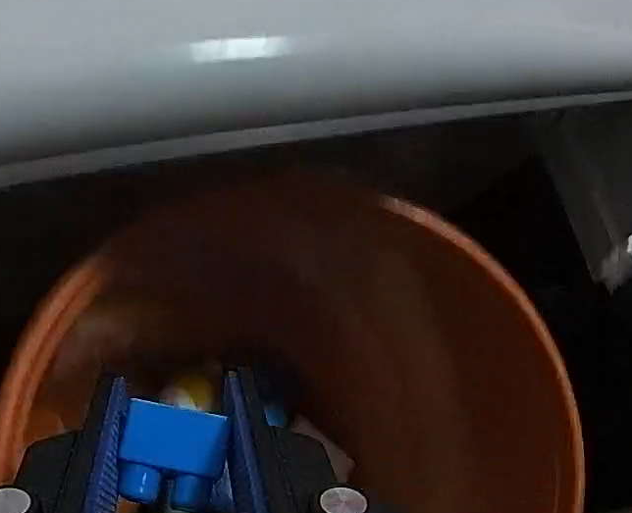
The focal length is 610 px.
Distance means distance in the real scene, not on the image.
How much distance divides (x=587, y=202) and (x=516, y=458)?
32.5cm

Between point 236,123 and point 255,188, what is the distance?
0.069m

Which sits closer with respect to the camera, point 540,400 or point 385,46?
point 385,46

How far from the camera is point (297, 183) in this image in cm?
23.4

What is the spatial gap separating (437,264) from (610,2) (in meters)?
0.155

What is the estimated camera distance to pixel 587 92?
0.227 metres

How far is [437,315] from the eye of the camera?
283 mm

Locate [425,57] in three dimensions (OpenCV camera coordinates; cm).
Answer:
(3.6, -6.1, 18.1)

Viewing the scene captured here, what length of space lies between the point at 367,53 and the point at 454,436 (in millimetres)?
207

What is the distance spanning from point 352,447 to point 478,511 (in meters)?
0.110

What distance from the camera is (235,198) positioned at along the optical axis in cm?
22.7

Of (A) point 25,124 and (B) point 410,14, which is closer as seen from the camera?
(A) point 25,124

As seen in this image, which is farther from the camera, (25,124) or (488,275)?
(488,275)

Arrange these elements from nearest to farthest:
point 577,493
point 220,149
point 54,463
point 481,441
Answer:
point 54,463 → point 220,149 → point 577,493 → point 481,441

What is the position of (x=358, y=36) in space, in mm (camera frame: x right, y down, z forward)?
(15, -64, 171)

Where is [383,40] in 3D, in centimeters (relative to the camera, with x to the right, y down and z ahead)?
(2.2, -6.4, 17.5)

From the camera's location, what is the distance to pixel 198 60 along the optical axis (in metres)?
0.148

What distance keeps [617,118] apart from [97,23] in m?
0.460

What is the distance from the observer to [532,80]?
0.675ft

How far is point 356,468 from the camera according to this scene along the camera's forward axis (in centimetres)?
36.8

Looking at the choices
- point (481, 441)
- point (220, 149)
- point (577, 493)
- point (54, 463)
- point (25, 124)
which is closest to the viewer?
point (54, 463)

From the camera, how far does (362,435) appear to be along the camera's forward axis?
0.359 meters

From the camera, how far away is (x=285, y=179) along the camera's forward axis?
0.230 m
